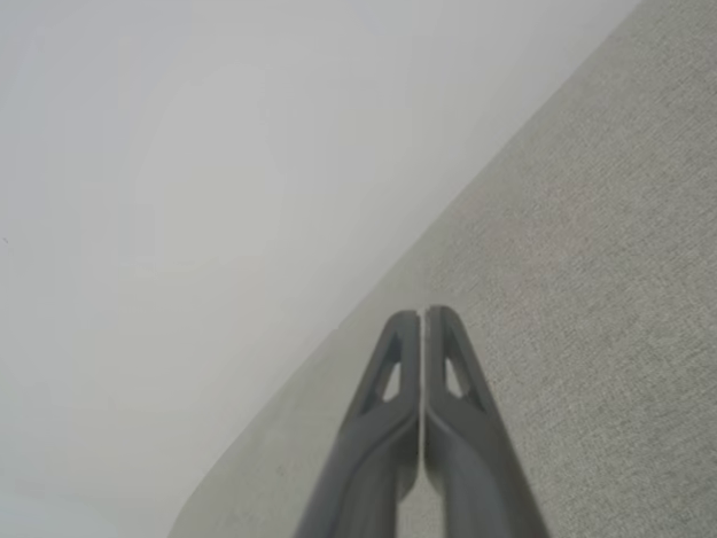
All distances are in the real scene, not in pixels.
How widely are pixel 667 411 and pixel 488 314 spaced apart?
0.419ft

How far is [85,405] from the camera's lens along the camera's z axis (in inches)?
32.33

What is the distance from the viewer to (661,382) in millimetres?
204

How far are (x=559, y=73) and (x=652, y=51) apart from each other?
0.909 feet

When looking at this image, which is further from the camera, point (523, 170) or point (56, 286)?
point (56, 286)

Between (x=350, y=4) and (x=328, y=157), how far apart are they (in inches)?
6.69

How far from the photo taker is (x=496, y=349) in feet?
0.970

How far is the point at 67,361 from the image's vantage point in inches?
30.51

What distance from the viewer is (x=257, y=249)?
28.18 inches

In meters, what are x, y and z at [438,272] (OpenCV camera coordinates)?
(0.058, 0.002, 0.405)

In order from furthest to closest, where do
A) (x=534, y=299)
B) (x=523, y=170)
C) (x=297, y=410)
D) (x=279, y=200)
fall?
1. (x=279, y=200)
2. (x=297, y=410)
3. (x=523, y=170)
4. (x=534, y=299)

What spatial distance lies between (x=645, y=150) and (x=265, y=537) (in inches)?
14.35

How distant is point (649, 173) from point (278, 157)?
0.459m

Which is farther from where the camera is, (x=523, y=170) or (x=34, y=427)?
(x=34, y=427)

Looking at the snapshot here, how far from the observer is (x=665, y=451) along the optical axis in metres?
0.192

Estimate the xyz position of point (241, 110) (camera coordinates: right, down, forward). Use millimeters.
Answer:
(-126, -172, 615)

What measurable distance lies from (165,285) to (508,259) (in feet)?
1.637

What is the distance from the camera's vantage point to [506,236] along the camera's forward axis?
1.138 ft

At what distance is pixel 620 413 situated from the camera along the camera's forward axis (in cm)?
21.3

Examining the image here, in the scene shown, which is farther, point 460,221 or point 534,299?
point 460,221

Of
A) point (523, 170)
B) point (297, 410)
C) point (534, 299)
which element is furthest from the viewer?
point (297, 410)

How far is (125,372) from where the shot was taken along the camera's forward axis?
2.570 ft

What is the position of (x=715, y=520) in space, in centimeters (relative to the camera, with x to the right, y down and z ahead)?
(11.0, 7.8, 16.9)
